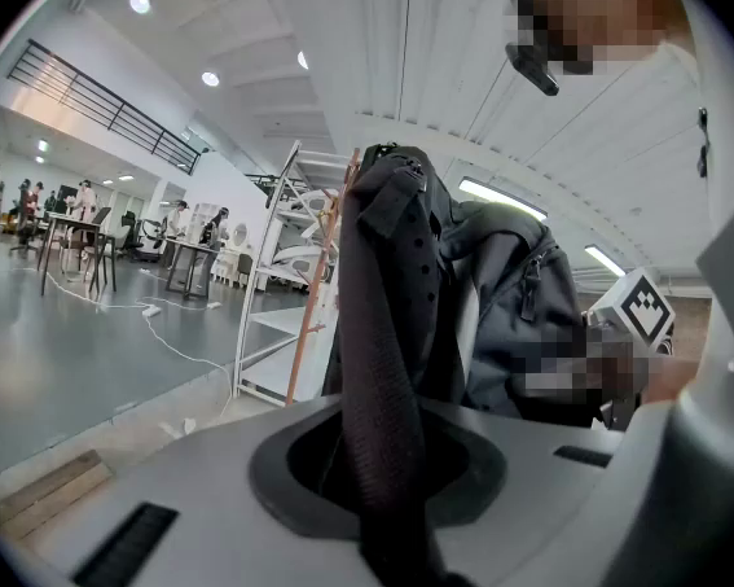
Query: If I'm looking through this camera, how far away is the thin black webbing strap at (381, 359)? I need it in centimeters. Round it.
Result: 8 cm.
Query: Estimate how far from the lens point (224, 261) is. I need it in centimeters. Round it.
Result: 417 cm.
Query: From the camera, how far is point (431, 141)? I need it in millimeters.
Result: 1809 mm.
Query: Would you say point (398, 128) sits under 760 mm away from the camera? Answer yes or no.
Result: No.
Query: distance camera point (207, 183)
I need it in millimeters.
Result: 4476 mm.
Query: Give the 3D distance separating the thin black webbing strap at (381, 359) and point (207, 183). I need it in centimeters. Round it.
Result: 734 cm.
